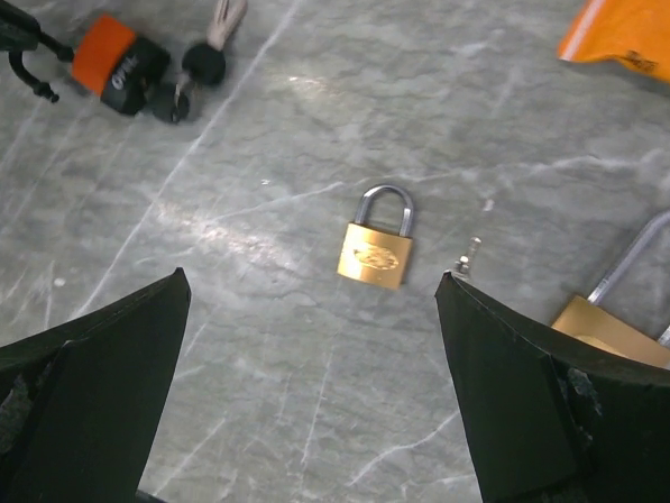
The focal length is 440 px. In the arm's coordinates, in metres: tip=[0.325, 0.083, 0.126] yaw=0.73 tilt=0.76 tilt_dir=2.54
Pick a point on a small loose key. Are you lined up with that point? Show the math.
Small loose key: pixel (467, 258)
Going straight down, the gripper lands at: (359, 239)
Offset right in the image ≈ 0.060 m
Offset up in the image ≈ -0.011 m
Image right, in the arm's axes = (cos(yaw), sin(yaw)) = (cos(0.73), sin(0.73)) = (0.745, 0.667)
Image up, in the arm's axes = (-sin(yaw), cos(yaw)) = (-0.667, 0.745)
Move = offset right × image right + offset up × image up = 0.060 × (0.745, 0.667) + (-0.011) × (-0.667, 0.745) = (0.052, 0.032) m
Target = tip + move = (0.325, 0.083) + (0.052, 0.032) = (0.377, 0.115) m
Distance to move = √(0.052² + 0.032²) = 0.061 m
Lined up (within 0.02 m)? 0.061 ≥ 0.02, so no
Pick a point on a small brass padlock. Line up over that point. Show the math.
Small brass padlock: pixel (377, 248)
Going straight down, the gripper lands at: (359, 239)
Offset right in the image ≈ 0.010 m
Offset up in the image ≈ -0.005 m
Image right, in the arm's axes = (cos(yaw), sin(yaw)) = (cos(0.73), sin(0.73)) = (0.745, 0.667)
Image up, in the arm's axes = (-sin(yaw), cos(yaw)) = (-0.667, 0.745)
Move = offset right × image right + offset up × image up = 0.010 × (0.745, 0.667) + (-0.005) × (-0.667, 0.745) = (0.011, 0.003) m
Target = tip + move = (0.325, 0.083) + (0.011, 0.003) = (0.336, 0.086) m
Distance to move = √(0.011² + 0.003²) = 0.011 m
Already lined up (within 0.02 m)? 0.011 < 0.02, so yes
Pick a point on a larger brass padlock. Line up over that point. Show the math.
Larger brass padlock: pixel (611, 326)
Going straight down, the gripper lands at: (359, 239)
Offset right in the image ≈ 0.133 m
Offset up in the image ≈ -0.041 m
Image right, in the arm's axes = (cos(yaw), sin(yaw)) = (cos(0.73), sin(0.73)) = (0.745, 0.667)
Image up, in the arm's axes = (-sin(yaw), cos(yaw)) = (-0.667, 0.745)
Move = offset right × image right + offset up × image up = 0.133 × (0.745, 0.667) + (-0.041) × (-0.667, 0.745) = (0.126, 0.058) m
Target = tip + move = (0.325, 0.083) + (0.126, 0.058) = (0.451, 0.141) m
Distance to move = √(0.126² + 0.058²) = 0.139 m
Already lined up (within 0.02 m)? 0.139 ≥ 0.02, so no
